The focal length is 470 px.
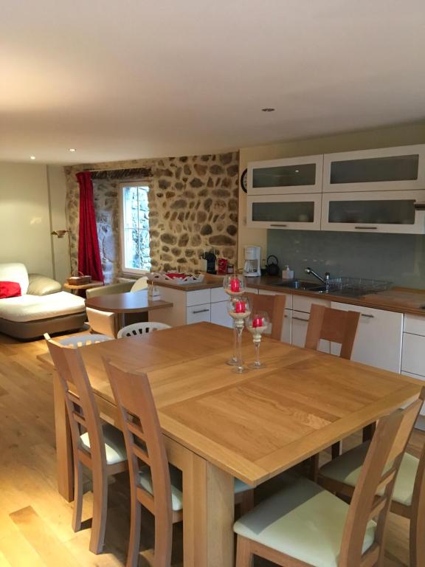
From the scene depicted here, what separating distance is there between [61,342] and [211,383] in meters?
1.10

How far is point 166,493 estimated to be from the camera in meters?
1.78

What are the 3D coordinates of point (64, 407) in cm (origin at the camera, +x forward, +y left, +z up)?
(250, 78, -65)

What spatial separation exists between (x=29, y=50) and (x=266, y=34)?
1.05 metres

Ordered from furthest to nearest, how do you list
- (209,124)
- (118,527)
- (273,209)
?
1. (273,209)
2. (209,124)
3. (118,527)

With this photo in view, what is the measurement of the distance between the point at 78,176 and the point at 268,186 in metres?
3.66

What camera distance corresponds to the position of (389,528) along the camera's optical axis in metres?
2.37

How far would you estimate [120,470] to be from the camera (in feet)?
7.19

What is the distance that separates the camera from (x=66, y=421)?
2520 millimetres

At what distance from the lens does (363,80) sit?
2500mm

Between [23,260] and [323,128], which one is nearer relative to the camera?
[323,128]

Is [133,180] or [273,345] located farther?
[133,180]

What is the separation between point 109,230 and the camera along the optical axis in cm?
748

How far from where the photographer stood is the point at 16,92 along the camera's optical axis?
2795 mm

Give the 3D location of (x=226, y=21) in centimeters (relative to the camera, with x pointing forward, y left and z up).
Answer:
(174, -5, 97)

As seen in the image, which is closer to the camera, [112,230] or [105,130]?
[105,130]

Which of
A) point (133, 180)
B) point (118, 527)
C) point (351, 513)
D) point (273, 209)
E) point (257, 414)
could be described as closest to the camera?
point (351, 513)

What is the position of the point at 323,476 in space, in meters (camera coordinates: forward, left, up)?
(1.98, -0.46, -0.81)

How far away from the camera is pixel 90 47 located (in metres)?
2.03

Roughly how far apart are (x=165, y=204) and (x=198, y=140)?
1.79 metres

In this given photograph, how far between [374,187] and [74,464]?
291 cm

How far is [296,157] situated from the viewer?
4281mm

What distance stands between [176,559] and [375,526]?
3.11 ft
